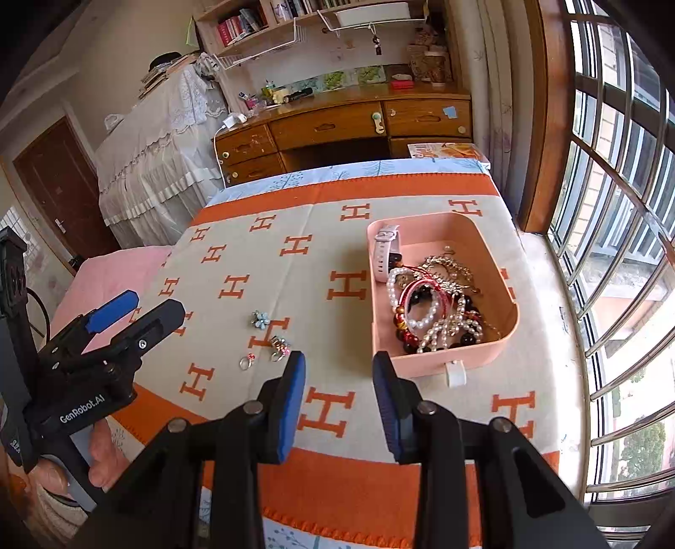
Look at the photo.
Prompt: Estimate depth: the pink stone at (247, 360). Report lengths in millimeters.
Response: Roughly 275mm from the viewpoint.

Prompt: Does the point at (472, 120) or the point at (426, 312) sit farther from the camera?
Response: The point at (472, 120) sits farther back.

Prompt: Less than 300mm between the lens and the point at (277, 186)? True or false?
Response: False

